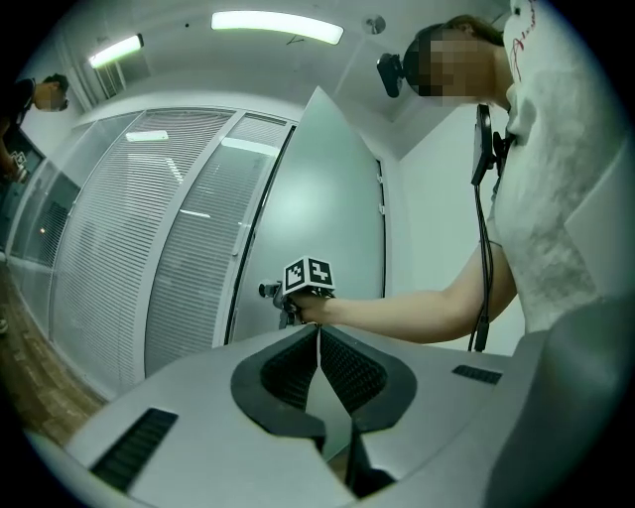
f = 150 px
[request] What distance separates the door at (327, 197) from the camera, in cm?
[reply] About 93.1 cm.
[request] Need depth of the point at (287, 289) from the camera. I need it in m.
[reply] About 0.308 m.
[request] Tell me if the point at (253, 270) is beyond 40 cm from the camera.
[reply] Yes.
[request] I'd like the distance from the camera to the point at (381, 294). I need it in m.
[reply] About 0.888 m.
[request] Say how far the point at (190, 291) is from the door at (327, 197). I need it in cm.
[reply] About 93.2 cm.
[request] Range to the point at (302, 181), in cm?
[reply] About 90.1 cm.
